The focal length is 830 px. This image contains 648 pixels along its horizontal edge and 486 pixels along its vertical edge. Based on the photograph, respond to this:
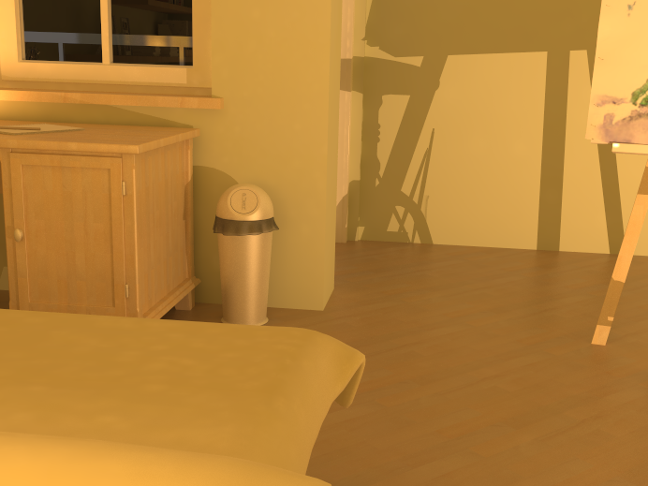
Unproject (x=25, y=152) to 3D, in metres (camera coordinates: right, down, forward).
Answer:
(-0.96, -0.29, 2.71)

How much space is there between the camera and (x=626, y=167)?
14.6ft

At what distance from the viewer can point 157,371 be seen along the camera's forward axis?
61.3 inches

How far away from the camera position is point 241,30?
3.20m

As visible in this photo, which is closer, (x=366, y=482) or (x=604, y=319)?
(x=366, y=482)

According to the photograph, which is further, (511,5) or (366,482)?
(511,5)

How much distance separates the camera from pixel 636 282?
3.96 m

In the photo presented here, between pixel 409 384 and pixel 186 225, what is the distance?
117cm

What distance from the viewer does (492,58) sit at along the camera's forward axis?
4429 mm

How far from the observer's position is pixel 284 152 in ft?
10.7

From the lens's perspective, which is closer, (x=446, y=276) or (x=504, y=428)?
(x=504, y=428)

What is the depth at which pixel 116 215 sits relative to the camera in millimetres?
2693

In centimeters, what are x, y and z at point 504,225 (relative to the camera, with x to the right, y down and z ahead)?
(101, -10, 461)

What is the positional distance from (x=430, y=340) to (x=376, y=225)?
172cm

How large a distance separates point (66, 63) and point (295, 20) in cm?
100

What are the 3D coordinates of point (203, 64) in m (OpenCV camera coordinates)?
(-0.48, -0.72, 3.37)

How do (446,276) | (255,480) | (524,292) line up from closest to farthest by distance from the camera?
(255,480)
(524,292)
(446,276)

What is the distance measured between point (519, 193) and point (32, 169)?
2.74 meters

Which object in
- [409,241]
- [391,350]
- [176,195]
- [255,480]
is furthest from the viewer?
[409,241]

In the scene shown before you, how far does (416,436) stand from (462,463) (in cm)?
18

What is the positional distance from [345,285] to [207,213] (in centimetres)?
77

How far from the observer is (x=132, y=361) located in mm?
1600

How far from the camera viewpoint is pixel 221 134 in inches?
130
